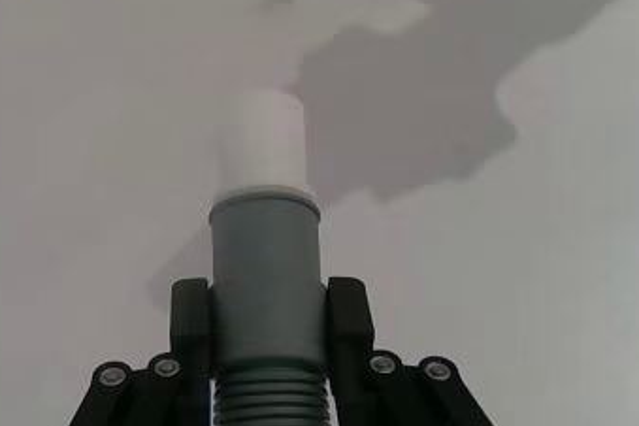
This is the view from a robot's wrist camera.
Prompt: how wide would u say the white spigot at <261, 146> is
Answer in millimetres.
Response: My estimate is 20 millimetres.

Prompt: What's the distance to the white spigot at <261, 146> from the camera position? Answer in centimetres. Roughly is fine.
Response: It's about 18 centimetres away.

